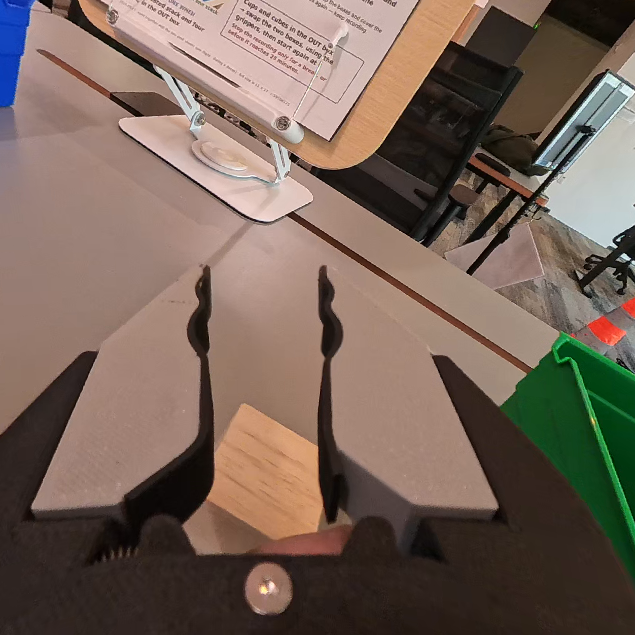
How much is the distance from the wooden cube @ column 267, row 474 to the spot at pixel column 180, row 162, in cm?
39.3 cm
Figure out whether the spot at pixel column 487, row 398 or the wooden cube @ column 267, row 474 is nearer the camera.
the spot at pixel column 487, row 398
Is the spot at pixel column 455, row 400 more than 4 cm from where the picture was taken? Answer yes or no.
yes
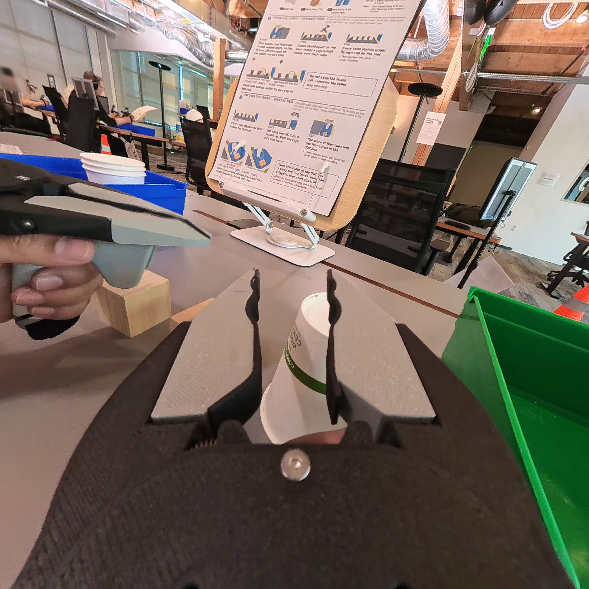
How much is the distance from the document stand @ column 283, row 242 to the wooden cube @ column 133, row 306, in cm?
38.5 cm
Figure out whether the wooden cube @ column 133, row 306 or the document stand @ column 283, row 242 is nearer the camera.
the wooden cube
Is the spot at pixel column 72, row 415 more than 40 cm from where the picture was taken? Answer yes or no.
no
